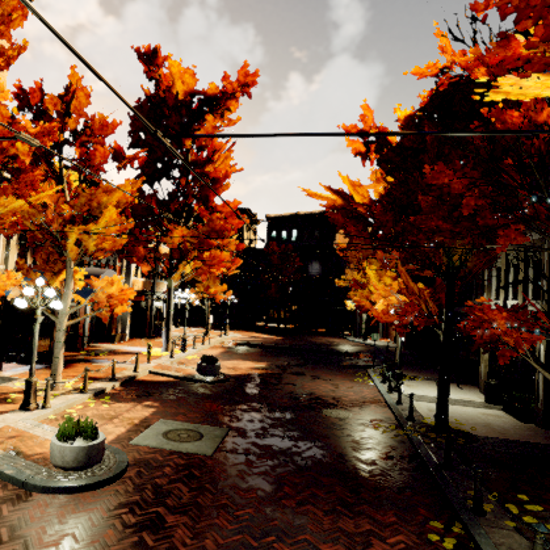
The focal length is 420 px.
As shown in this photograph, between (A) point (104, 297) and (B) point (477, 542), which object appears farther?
(A) point (104, 297)

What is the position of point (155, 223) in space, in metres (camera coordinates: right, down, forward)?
(-6.61, -2.80, 22.31)

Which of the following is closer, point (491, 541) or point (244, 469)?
point (491, 541)

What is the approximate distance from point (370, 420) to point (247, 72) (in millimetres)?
19409

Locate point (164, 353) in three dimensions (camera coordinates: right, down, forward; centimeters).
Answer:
(-624, 436, 2280)

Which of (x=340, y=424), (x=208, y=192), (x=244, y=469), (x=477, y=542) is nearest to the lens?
(x=477, y=542)

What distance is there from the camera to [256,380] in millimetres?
18693

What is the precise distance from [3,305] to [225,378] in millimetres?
9249

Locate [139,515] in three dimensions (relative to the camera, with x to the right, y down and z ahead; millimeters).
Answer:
(-2283, 3998, 6778)

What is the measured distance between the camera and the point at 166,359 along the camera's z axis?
69.7 feet

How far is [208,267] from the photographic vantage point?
23.1 metres

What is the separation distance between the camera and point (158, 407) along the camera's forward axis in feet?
42.7

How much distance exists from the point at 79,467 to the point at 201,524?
2.72m

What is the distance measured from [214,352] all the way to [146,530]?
64.8ft

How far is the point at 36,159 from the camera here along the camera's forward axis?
40.9 ft

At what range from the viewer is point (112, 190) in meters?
13.8

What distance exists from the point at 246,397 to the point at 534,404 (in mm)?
9591

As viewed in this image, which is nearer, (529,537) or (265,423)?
(529,537)

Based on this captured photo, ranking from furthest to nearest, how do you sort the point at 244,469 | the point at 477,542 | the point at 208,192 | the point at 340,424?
1. the point at 208,192
2. the point at 340,424
3. the point at 244,469
4. the point at 477,542

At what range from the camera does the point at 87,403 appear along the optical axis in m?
12.7

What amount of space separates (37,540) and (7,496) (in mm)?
1569

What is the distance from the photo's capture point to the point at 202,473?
28.3ft

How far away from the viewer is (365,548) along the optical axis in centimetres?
668
